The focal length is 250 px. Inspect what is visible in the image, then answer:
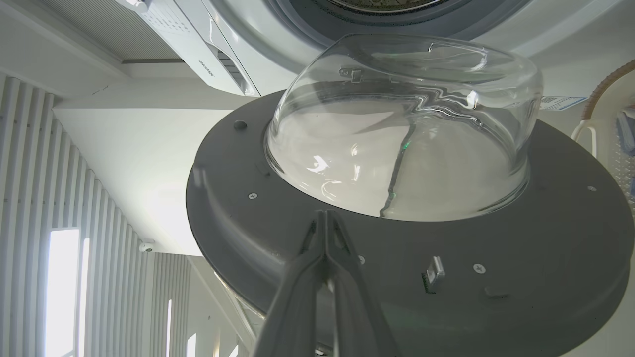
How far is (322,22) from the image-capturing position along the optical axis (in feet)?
1.195

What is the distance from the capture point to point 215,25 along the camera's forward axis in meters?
0.341

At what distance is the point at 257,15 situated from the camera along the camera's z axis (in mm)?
334

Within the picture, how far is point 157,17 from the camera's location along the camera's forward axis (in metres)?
0.332

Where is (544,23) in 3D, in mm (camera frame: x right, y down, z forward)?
(311, -208, 311)

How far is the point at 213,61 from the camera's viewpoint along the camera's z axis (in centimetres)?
41.9

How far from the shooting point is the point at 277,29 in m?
0.355

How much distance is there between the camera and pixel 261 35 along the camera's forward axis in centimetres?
36.7

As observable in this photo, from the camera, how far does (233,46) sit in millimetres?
375

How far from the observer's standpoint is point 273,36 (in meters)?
0.366
